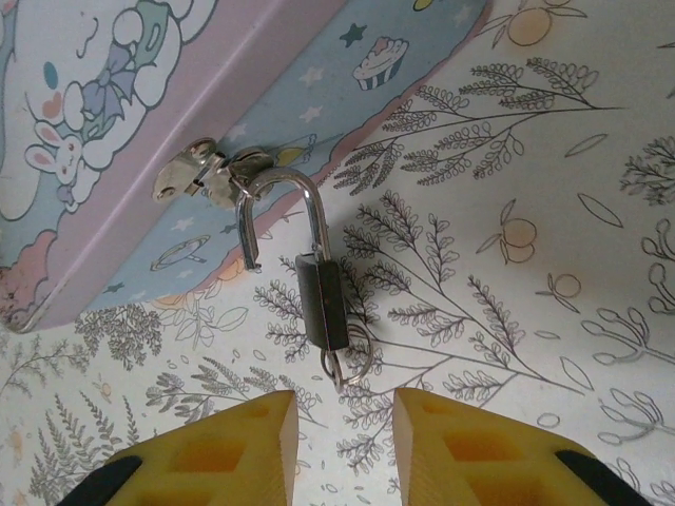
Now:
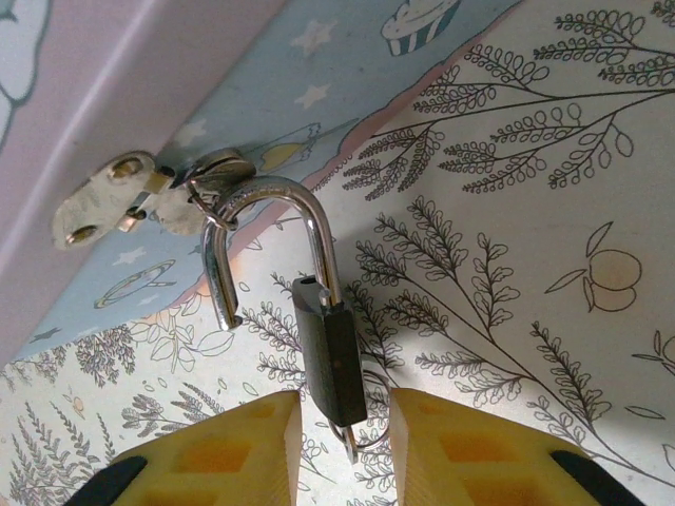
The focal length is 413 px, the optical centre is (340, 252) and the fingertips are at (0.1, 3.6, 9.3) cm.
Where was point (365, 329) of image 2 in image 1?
[350, 294]
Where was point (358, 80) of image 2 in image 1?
[340, 105]
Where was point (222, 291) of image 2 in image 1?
[248, 240]
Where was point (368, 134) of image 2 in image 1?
[351, 147]
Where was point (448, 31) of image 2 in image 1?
[399, 75]
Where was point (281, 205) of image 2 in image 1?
[288, 199]
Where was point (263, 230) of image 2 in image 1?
[273, 223]
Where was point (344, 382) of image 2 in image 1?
[332, 314]
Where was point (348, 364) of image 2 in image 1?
[335, 301]
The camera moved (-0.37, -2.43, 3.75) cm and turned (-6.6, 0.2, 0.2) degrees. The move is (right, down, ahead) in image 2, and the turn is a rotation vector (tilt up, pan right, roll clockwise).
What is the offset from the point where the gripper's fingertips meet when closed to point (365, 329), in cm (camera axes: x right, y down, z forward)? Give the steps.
Match in image 1: (350, 294)
Lens distortion: small
Corrected for the turn = (350, 294) rotated by (6.6, -0.2, -0.2) degrees = (349, 246)
Disparity in y = 246 - 329 = -83 px
Pixels from centre = 246 - 252 = -6 px
Depth = (focal length * move down - pixels from centre * move ahead) / disparity = (413 * (-2.43) - (-6) * 3.75) / (-83) = (-1003.59 - (-22.5)) / (-83) = -981.09 / (-83) = 11.8 cm
Right of the camera = (x - centre x) * depth / focal length = (365 - 340) * 11.8 / 413 = 0.7 cm
Down from the camera = (y - centre y) * depth / focal length = (329 - 252) * 11.8 / 413 = 2.2 cm
From the fingertips = (right, down, depth) - fingertips = (0.7, 2.2, 11.8) - (0.1, 3.6, 9.3) = (0.6, -1.4, 2.5) cm
Between the fingers? no
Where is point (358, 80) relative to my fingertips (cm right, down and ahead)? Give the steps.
Match in image 1: (340, 105)
Lens distortion: small
Corrected for the turn = (340, 105) rotated by (6.6, -0.2, -0.2) degrees = (338, 49)
Disparity in y = 49 - 80 = -31 px
Pixels from centre = 49 - 252 = -203 px
Depth = (focal length * move down - pixels from centre * move ahead) / disparity = (413 * (-2.43) - (-203) * 3.75) / (-31) = (-1003.59 - (-761.25)) / (-31) = -242.34 / (-31) = 7.8 cm
Right of the camera = (x - centre x) * depth / focal length = (358 - 340) * 7.8 / 413 = 0.3 cm
Down from the camera = (y - centre y) * depth / focal length = (80 - 252) * 7.8 / 413 = -3.2 cm
From the fingertips = (right, down, depth) - fingertips = (0.3, -3.2, 7.8) - (0.1, 3.6, 9.3) = (0.2, -6.8, -1.5) cm
Between the fingers? no
